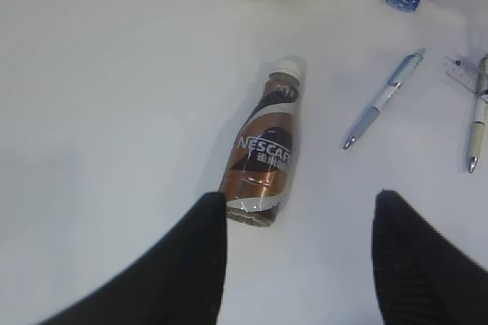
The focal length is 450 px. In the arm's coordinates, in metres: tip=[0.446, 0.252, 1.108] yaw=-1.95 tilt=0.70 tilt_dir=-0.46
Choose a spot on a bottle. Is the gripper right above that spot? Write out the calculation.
Bottle: at (261, 158)
Spot straight below the gripper: (271, 249)
Offset right in the picture ≈ -0.013 m
Offset up in the picture ≈ 0.076 m
Picture right, in the arm's axes = (cos(yaw), sin(yaw)) = (cos(-1.95), sin(-1.95)) = (-0.370, -0.929)
Picture up, in the arm's axes = (-sin(yaw), cos(yaw)) = (0.929, -0.370)
Move = offset right · picture right + offset up · picture up = -0.013 · (-0.370, -0.929) + 0.076 · (0.929, -0.370) = (0.075, -0.016) m
New position = tip + move = (0.446, 0.252) + (0.075, -0.016) = (0.521, 0.236) m
Length of the move = √(0.075² + (-0.016)²) = 0.077 m
Lined up (within 0.02 m)? 0.077 ≥ 0.02, so no
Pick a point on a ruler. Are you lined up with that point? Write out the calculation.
Ruler: at (461, 69)
Spot straight below the gripper: (271, 249)
Offset right in the picture ≈ 0.205 m
Offset up in the picture ≈ 0.193 m
Picture right, in the arm's axes = (cos(yaw), sin(yaw)) = (cos(-1.95), sin(-1.95)) = (-0.370, -0.929)
Picture up, in the arm's axes = (-sin(yaw), cos(yaw)) = (0.929, -0.370)
Move = offset right · picture right + offset up · picture up = 0.205 · (-0.370, -0.929) + 0.193 · (0.929, -0.370) = (0.103, -0.262) m
New position = tip + move = (0.446, 0.252) + (0.103, -0.262) = (0.549, -0.010) m
Length of the move = √(0.103² + (-0.262)²) = 0.282 m
Lined up (within 0.02 m)? 0.282 ≥ 0.02, so no
